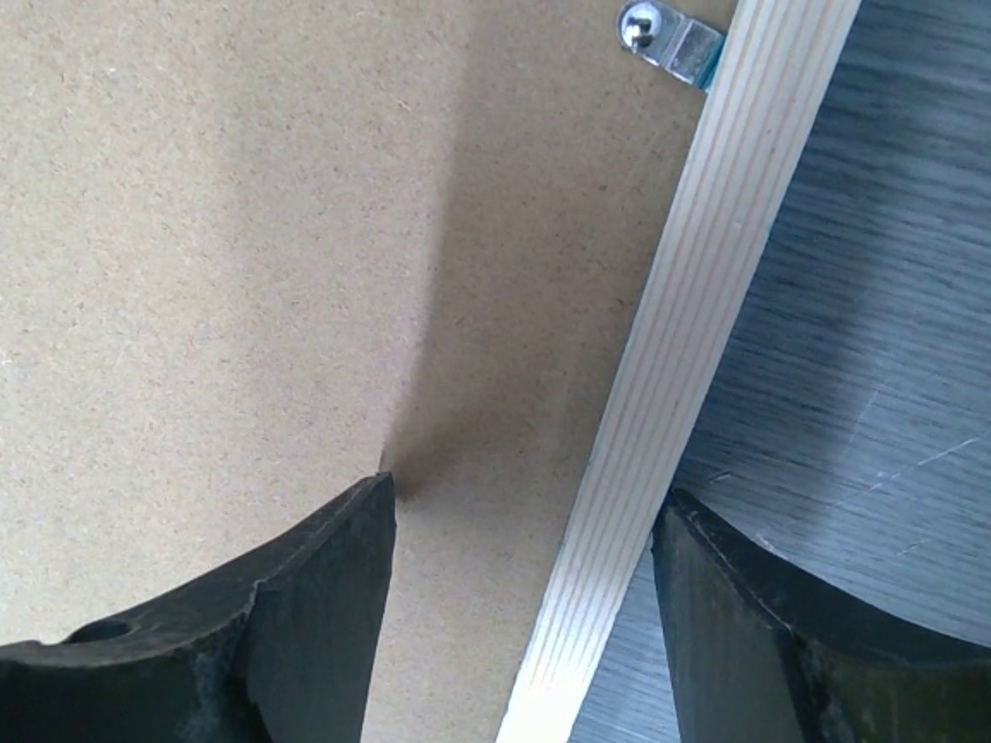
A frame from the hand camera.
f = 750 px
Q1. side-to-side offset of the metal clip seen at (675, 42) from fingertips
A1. Right 2.6cm.

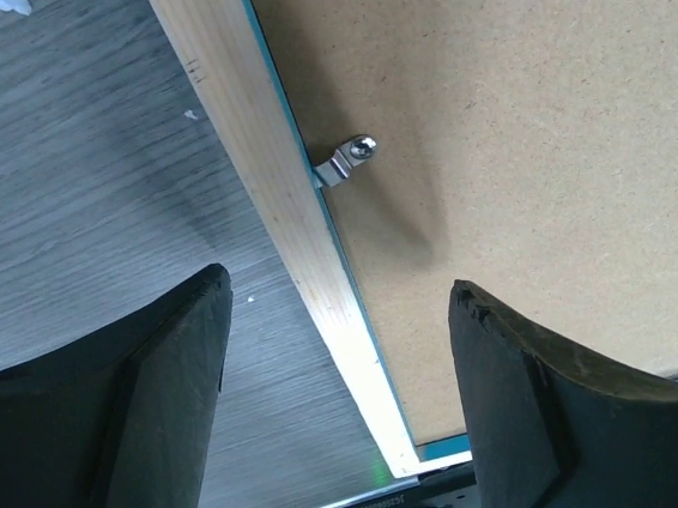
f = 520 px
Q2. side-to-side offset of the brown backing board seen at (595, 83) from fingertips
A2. Right 6.3cm.

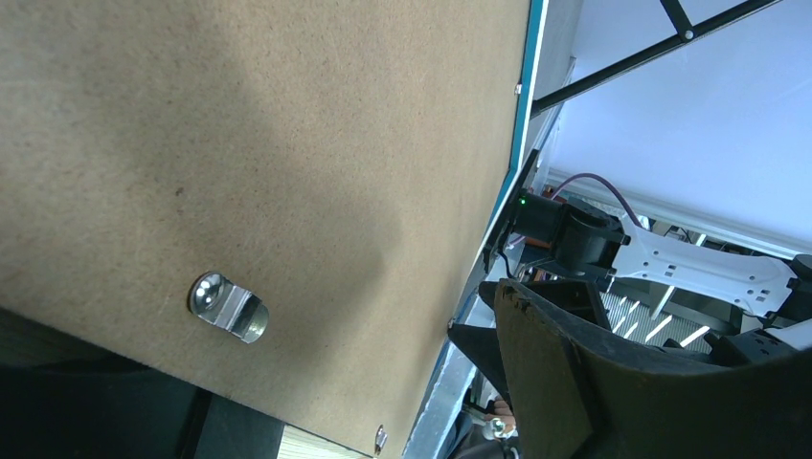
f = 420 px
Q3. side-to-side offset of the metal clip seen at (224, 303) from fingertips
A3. Left 3.1cm.

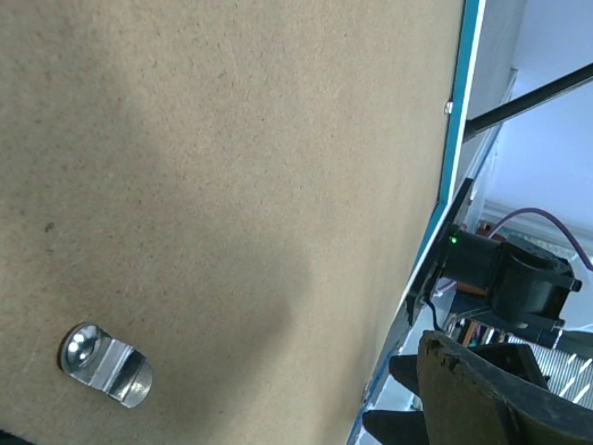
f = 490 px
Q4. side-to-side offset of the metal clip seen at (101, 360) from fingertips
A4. Left 3.2cm.

